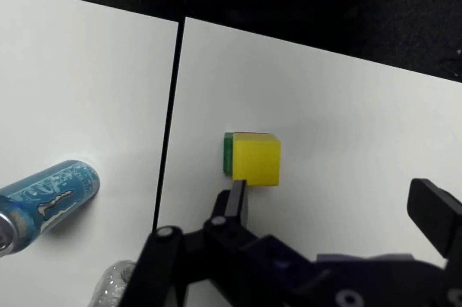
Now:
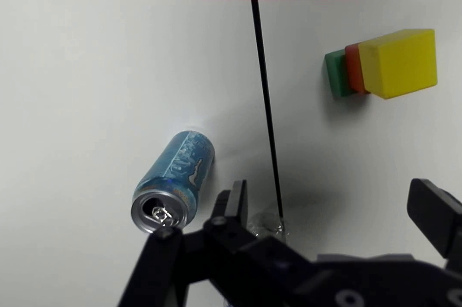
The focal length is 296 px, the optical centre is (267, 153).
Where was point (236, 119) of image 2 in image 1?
[130, 164]
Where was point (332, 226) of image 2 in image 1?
[198, 293]
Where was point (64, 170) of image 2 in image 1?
out of view
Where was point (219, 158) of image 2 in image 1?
[103, 194]
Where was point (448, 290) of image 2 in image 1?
on the gripper
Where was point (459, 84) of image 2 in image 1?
[333, 191]
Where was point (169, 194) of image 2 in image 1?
[4, 215]
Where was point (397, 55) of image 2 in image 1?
[249, 153]
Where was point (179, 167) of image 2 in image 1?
[34, 192]
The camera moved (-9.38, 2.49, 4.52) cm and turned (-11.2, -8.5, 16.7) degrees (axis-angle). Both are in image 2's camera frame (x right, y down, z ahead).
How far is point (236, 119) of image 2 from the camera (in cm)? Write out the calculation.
Same point in image 1: (130, 164)
Lens distortion: small
Corrected for the turn = (130, 164) rotated by (11.2, 8.5, -16.7) degrees = (180, 138)
Disparity in x = 180 - 236 = -56 px
Pixels from centre = 180 - 267 = -87 px
Depth = (focal length * move right - pixels from centre * move ahead) / disparity = (296 * (-9.38) - (-87) * 4.52) / (-56) = (-2776.48 - (-393.24)) / (-56) = -2383.24 / (-56) = 42.6 cm
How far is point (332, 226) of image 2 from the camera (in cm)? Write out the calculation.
Same point in image 1: (198, 293)
Lens distortion: small
Corrected for the turn = (198, 293) rotated by (11.2, 8.5, -16.7) degrees = (277, 233)
Disparity in x = 277 - 332 = -55 px
Pixels from centre = 277 - 267 = 10 px
Depth = (focal length * move right - pixels from centre * move ahead) / disparity = (296 * (-9.38) - 10 * 4.52) / (-55) = (-2776.48 - 45.2) / (-55) = -2821.68 / (-55) = 51.3 cm
